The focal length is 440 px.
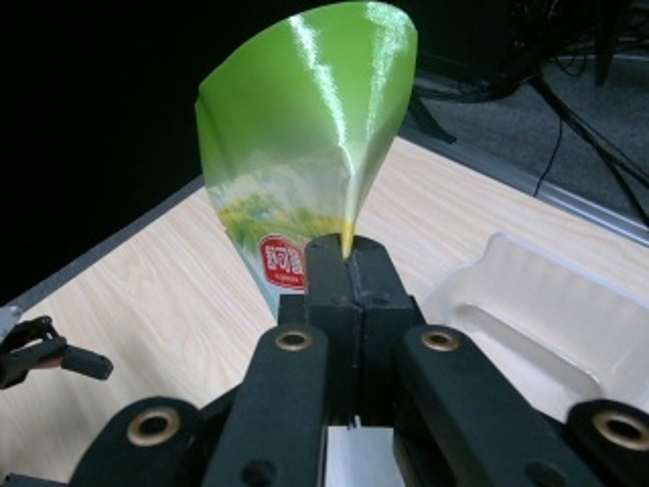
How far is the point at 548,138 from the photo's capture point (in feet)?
4.67

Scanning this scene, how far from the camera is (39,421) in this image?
39.6 cm

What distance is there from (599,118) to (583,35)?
1.635 feet

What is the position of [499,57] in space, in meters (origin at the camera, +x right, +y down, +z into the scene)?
(0.591, -0.628, 1.511)

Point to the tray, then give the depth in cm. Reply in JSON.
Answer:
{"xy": [572, 327], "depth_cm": 33.2}

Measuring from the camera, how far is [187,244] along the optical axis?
509mm

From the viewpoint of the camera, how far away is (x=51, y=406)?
15.90 inches

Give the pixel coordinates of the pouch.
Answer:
(311, 153)

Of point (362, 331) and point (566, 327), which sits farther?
point (566, 327)

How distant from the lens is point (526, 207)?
1.491ft

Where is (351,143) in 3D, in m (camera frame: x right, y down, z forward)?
(0.007, -0.025, 0.112)

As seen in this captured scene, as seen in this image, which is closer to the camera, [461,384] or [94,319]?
[461,384]

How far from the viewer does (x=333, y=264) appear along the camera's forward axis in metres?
0.10

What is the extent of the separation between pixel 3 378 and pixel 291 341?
1.095 feet

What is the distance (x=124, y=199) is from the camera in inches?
27.58

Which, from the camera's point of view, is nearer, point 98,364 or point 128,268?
point 98,364

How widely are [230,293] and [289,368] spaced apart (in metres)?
0.40

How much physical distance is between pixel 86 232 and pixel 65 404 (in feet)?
1.14

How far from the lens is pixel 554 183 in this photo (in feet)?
4.26
